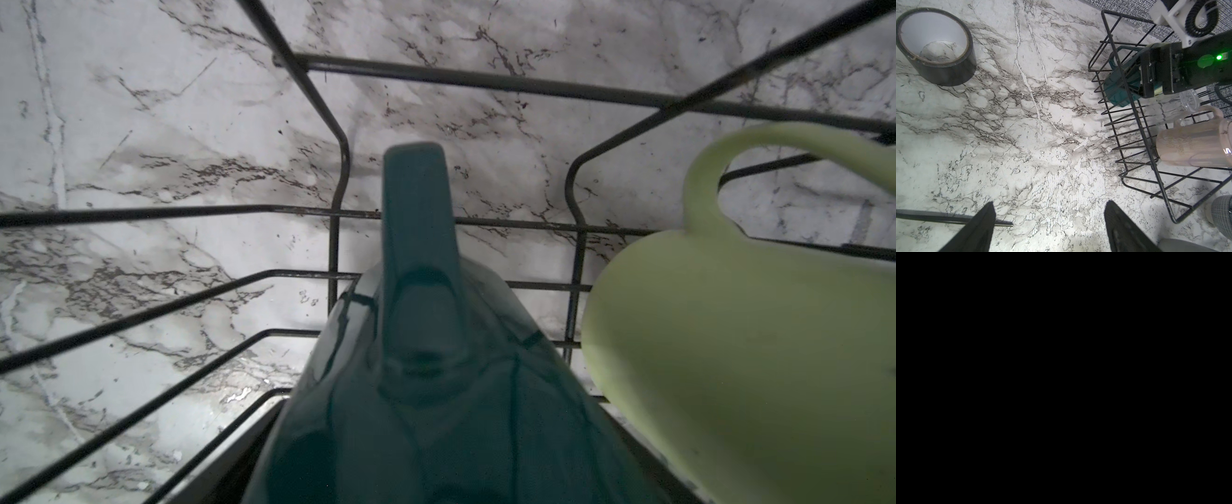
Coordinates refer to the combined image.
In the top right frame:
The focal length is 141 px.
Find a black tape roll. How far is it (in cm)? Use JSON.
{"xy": [946, 72], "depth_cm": 20.7}
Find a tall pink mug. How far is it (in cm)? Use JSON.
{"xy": [1195, 146], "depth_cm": 28.2}
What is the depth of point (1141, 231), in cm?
6.6
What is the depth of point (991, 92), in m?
0.262
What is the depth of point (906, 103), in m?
0.213
